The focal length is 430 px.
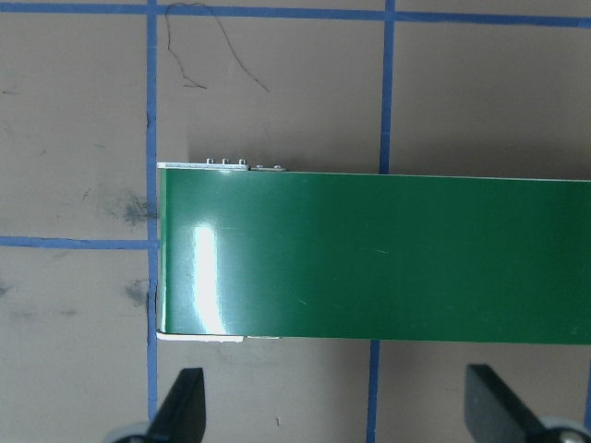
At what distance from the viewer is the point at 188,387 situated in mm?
130

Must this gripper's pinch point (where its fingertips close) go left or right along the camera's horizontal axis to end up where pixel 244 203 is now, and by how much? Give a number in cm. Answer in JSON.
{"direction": "left", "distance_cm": 6.1}

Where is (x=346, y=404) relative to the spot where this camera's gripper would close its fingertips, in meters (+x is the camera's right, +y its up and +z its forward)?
(0.040, -0.143, 0.308)

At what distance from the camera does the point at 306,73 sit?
43.8cm

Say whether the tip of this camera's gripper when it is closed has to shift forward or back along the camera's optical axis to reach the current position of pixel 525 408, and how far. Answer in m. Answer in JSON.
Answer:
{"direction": "back", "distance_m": 0.044}

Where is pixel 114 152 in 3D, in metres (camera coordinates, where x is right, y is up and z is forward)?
(-0.193, 0.071, 0.445)

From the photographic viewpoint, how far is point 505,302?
391 mm

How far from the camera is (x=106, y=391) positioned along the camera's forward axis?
468mm

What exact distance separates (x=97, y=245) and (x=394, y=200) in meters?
0.311

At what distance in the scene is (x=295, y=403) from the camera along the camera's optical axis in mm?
468

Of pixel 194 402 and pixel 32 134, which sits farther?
pixel 32 134

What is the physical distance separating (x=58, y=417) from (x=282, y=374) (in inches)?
9.95

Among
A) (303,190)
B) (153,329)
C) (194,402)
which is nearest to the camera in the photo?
(194,402)

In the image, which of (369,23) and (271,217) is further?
(369,23)

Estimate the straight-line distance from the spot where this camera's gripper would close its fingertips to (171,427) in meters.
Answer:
0.067

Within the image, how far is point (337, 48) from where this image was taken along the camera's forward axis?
1.431 feet

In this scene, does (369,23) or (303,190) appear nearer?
(303,190)

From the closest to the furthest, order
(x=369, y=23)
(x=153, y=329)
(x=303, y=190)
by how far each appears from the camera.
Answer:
(x=303, y=190) < (x=369, y=23) < (x=153, y=329)

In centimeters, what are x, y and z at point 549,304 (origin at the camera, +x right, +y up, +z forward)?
(23.0, -7.7, 39.2)

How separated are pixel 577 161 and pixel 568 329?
0.578 ft

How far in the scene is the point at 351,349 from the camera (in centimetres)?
46.3

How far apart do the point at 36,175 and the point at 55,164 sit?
2.4 cm

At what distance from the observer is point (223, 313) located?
388 millimetres

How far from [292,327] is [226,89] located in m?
0.248

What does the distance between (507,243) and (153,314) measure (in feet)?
1.189

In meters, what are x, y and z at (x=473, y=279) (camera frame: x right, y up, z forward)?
(0.158, -0.053, 0.389)

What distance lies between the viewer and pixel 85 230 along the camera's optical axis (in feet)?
1.484
